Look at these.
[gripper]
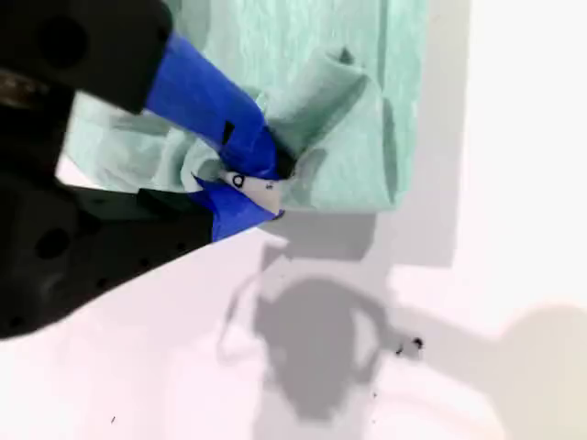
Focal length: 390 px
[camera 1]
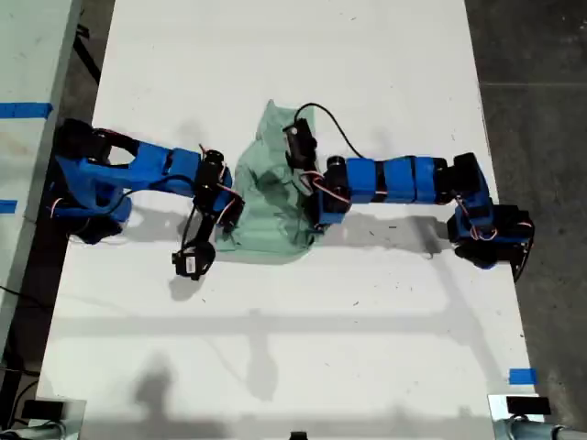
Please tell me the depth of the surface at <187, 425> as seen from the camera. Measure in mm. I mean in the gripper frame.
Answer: 182 millimeters
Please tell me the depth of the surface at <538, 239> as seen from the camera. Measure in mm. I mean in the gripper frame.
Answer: 101 millimeters
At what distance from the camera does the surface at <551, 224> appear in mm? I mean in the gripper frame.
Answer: 99 millimeters
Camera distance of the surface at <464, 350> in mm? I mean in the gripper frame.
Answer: 113 millimeters
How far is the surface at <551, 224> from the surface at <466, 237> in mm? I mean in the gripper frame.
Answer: 20 millimeters
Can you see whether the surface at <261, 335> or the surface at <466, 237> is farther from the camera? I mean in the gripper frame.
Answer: the surface at <261, 335>
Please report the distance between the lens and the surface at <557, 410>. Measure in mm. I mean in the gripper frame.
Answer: 101 millimeters
